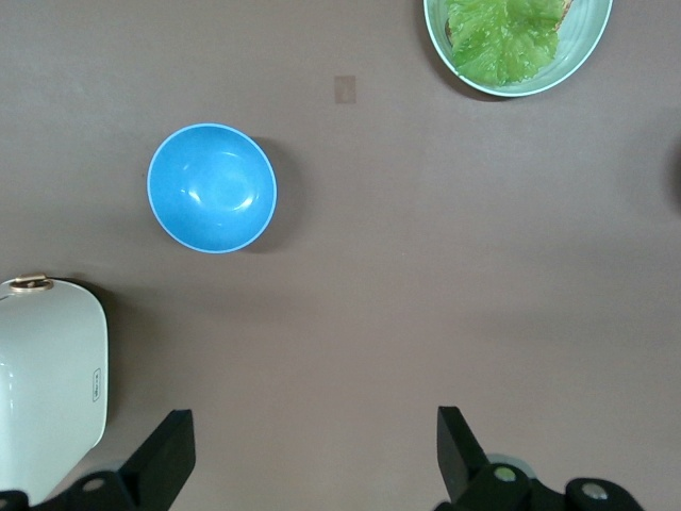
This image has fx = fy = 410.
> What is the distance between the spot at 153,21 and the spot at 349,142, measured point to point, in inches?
That's roughly 10 inches.
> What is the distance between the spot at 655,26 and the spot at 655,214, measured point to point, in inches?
That's roughly 8 inches.
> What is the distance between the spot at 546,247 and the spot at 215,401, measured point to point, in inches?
That's roughly 18 inches.
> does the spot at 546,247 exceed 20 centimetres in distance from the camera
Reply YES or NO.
YES
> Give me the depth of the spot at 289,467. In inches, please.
22 inches from the camera.
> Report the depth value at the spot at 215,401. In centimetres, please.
Roughly 54 centimetres.
